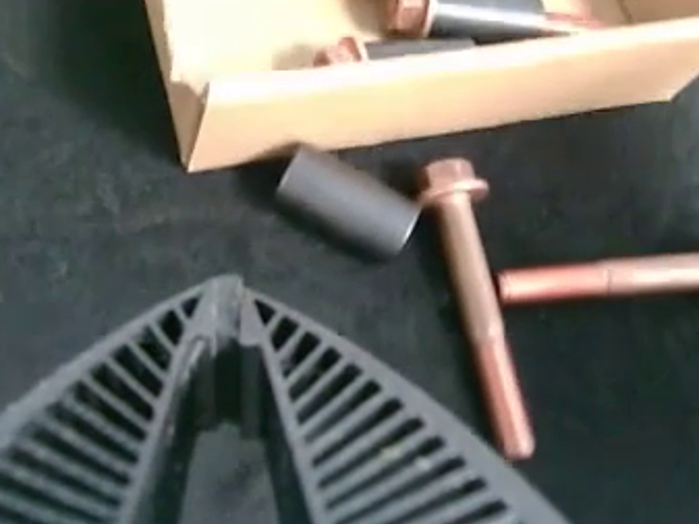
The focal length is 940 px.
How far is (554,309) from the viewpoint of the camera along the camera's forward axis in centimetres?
24.4

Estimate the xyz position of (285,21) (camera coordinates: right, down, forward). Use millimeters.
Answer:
(-18, -66, 254)

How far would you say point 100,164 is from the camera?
23.2cm

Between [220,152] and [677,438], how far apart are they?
13.0 cm

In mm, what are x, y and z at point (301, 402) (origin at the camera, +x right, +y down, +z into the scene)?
(-5, 15, 107)

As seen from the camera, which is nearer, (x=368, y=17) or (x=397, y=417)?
(x=397, y=417)

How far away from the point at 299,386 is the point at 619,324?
6.03 inches

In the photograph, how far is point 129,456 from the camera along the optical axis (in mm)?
101

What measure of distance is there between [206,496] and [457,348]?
6.9 cm

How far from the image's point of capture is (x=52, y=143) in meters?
0.231

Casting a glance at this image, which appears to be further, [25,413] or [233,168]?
[233,168]

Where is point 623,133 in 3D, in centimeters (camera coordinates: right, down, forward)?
(7.7, -3.6, 26.6)

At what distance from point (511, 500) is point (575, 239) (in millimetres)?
167

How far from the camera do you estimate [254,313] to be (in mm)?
123

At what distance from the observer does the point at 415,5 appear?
9.97 inches

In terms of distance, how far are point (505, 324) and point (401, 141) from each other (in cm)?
5.5

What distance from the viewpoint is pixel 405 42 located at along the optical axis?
0.812ft

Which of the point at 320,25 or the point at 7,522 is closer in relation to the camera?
the point at 7,522

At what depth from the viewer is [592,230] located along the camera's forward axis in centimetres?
25.3

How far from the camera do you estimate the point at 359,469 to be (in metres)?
0.096

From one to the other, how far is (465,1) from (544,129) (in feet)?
0.138
